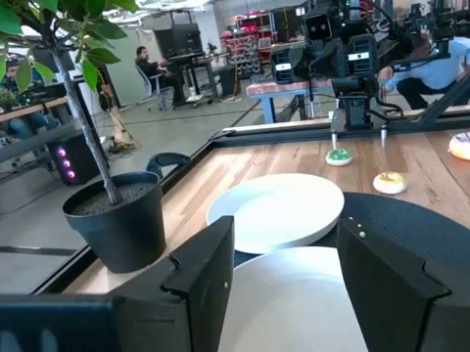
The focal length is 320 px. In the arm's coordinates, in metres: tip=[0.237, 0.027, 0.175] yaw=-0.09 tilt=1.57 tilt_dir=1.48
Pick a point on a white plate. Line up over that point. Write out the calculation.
White plate: at (284, 205)
Where the gripper would land: below the image
Error right in the image: about -0.003 m
Error up in the image: about 0.343 m
Image right, in the arm's axes = (cos(yaw), sin(yaw)) = (cos(-0.09), sin(-0.09)) = (0.996, -0.090)
Image up, in the arm's axes = (-sin(yaw), cos(yaw)) = (0.090, 0.996)
Move = error right * image right + error up * image up = -0.003 * (0.996, -0.090) + 0.343 * (0.090, 0.996) = (0.028, 0.342) m
New position = tip + move = (0.237, 0.027) + (0.028, 0.342) = (0.265, 0.369) m
Distance to move = sqrt(0.028^2 + 0.342^2) = 0.343 m
Lined up before moving (within 0.02 m)? 0.343 >= 0.02, so no
